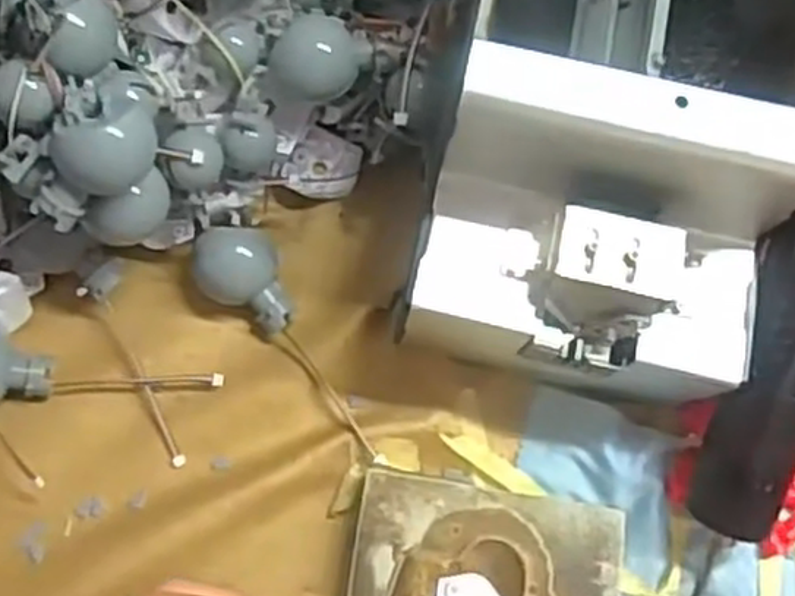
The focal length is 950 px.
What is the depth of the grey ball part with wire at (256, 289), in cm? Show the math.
Edges: (251, 227), (370, 463)
Real size ≈ 11.0 cm
Apparent size = √((370 − 251)² + (463 − 227)²) = 264 px
Distance = focal length × real size ÷ apparent size = 950 × 11.0 ÷ 264 = 39.6 cm
